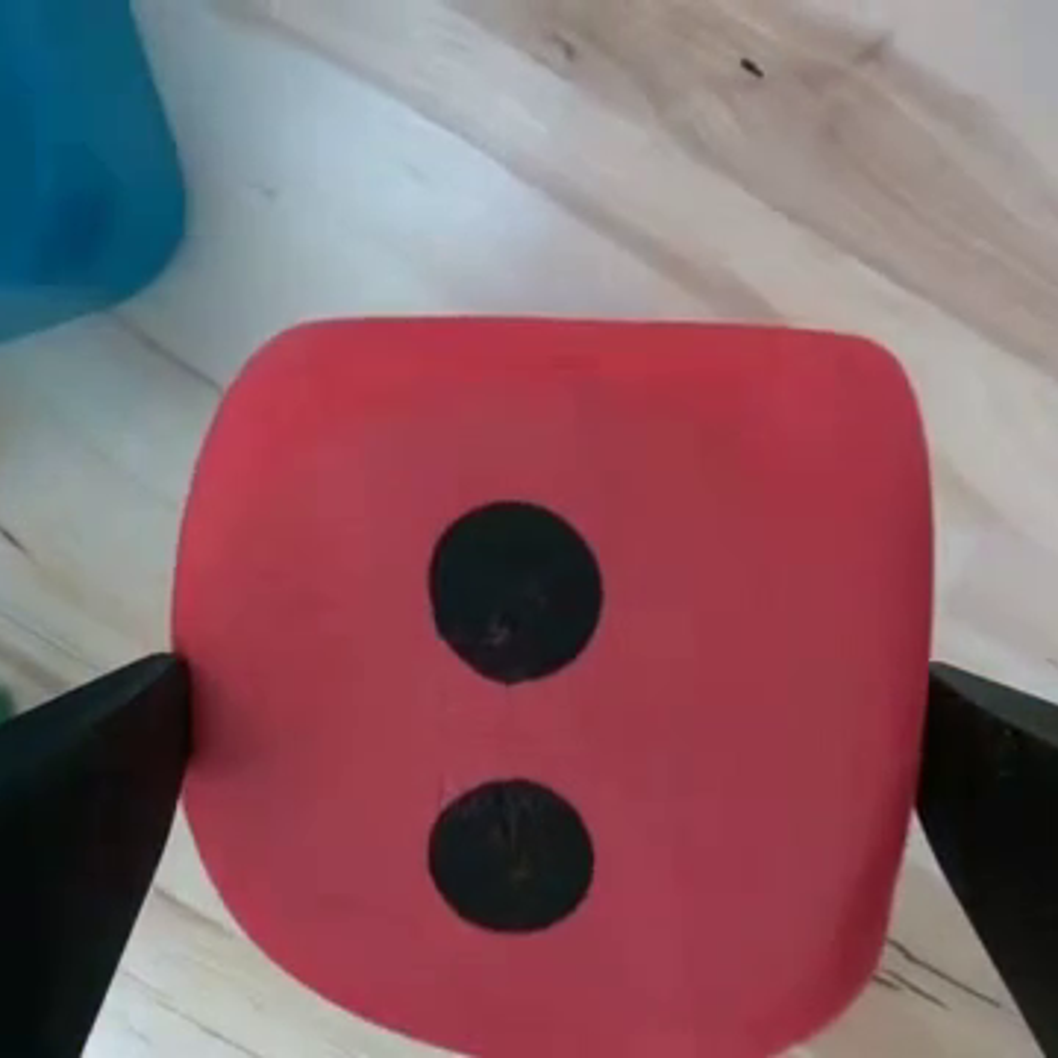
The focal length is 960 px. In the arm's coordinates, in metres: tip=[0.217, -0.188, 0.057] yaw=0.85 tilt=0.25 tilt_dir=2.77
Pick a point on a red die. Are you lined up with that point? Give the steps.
Red die: at (545, 677)
Spot straight below the gripper: (552, 699)
Gap right in the image ≈ -0.001 m
Gap up in the image ≈ 0.006 m
Image right, in the arm's axes = (cos(yaw), sin(yaw)) = (cos(0.85), sin(0.85)) = (0.660, 0.751)
Image up, in the arm's axes = (-sin(yaw), cos(yaw)) = (-0.751, 0.660)
Move = gap right × image right + gap up × image up = -0.001 × (0.660, 0.751) + 0.006 × (-0.751, 0.660) = (-0.005, 0.003) m
New position = tip + move = (0.217, -0.188) + (-0.005, 0.003) = (0.212, -0.185) m
Length of the move = √((-0.005)² + 0.003²) = 0.006 m
Lined up (within 0.02 m)? 0.006 < 0.02, so yes
